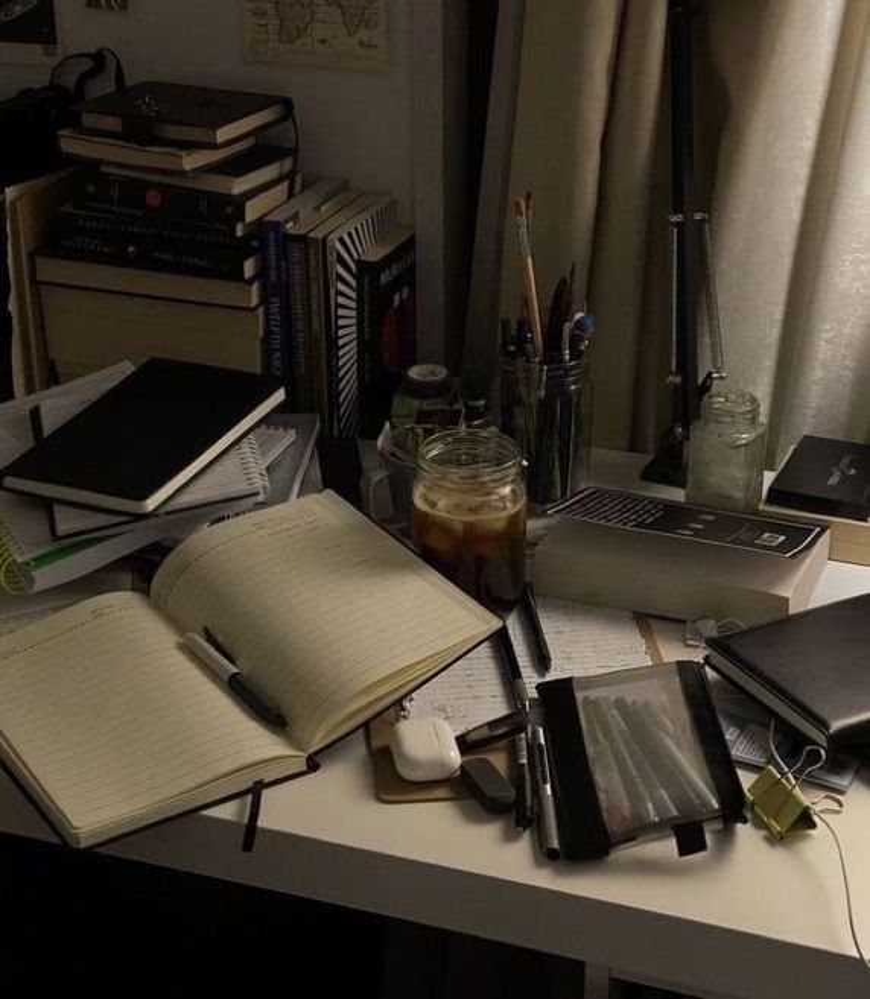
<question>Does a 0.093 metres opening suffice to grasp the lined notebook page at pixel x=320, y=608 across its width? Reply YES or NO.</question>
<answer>NO.</answer>
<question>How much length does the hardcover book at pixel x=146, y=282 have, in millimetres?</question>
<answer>188 millimetres.</answer>
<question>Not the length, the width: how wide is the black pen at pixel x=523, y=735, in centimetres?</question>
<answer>0.9 centimetres.</answer>
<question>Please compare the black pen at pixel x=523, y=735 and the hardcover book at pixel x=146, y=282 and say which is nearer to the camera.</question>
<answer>The black pen.</answer>
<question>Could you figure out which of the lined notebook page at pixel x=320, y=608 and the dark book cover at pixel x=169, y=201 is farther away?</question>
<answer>The dark book cover.</answer>
